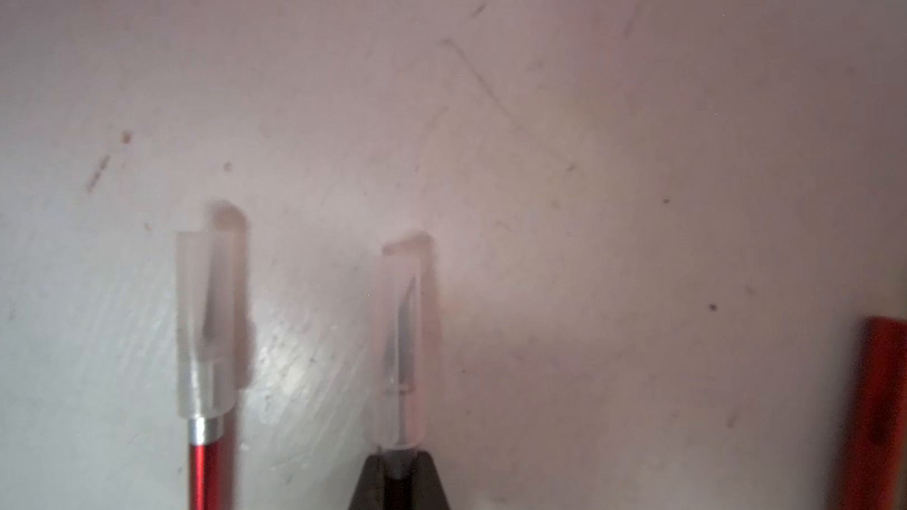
(1) Longest side of the translucent protective cap located at (206, 248) — how long, in cm? Tell me briefly.
Solution: Probably 4.4 cm.
(2) Is the translucent protective cap located at (206, 248)'s width under 3.4 cm?
Solution: yes
(3) How far back from the lens is the translucent protective cap located at (206, 248), in cm? Tell me briefly.
Solution: Maybe 9.1 cm.
